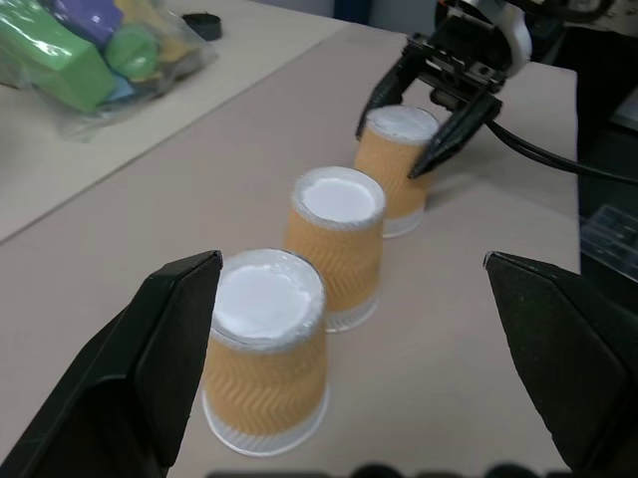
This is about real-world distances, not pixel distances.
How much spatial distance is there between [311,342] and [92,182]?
26.7cm

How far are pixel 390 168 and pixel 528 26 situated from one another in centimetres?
12.8

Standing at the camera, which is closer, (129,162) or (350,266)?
(350,266)

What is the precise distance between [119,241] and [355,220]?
0.595 feet

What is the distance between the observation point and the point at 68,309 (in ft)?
0.78

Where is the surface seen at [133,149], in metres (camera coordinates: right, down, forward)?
(-0.174, -0.086, 0.368)

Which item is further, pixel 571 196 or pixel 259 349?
pixel 571 196

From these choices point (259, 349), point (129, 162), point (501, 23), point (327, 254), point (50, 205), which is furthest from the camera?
point (129, 162)

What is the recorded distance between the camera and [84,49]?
366mm

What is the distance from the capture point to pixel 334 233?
204 mm

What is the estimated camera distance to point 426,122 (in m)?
0.27

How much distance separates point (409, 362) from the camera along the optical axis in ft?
0.74

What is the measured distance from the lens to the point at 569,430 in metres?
0.07

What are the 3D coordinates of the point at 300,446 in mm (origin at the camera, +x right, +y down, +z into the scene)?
(-9, 100, 189)

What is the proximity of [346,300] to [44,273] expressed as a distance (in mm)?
199

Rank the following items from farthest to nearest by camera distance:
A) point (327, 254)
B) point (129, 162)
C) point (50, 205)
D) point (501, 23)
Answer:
point (129, 162) > point (50, 205) > point (501, 23) > point (327, 254)

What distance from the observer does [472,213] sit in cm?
32.7

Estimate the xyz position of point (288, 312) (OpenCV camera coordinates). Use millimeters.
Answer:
(-12, 29, 160)

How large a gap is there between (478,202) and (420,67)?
0.405 feet

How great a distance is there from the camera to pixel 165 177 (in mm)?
341

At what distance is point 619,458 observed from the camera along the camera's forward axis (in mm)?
60

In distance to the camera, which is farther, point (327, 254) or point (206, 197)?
point (206, 197)

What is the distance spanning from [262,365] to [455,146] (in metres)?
0.20
